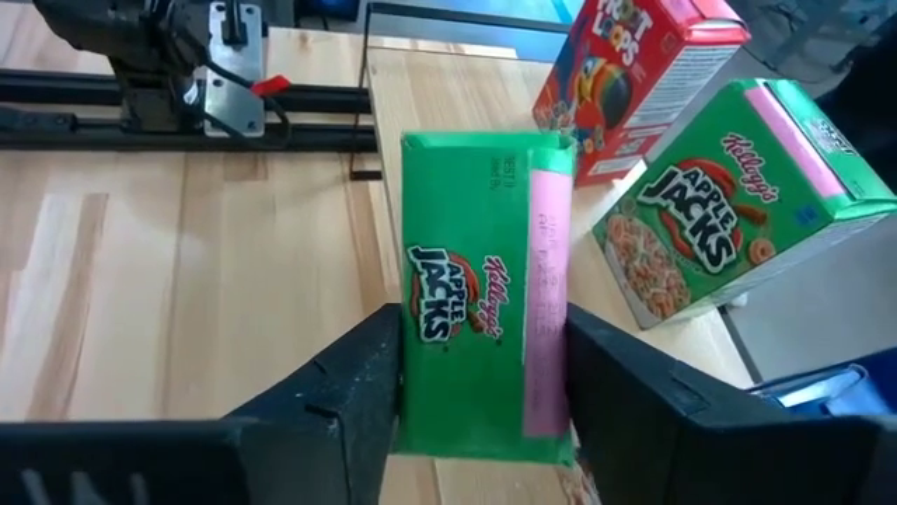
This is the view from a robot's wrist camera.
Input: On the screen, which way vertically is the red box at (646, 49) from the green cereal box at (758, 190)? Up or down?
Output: up
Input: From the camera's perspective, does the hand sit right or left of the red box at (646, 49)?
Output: left
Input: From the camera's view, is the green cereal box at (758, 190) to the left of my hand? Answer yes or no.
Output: no
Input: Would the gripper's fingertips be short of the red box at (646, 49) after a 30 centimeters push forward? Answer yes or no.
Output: no
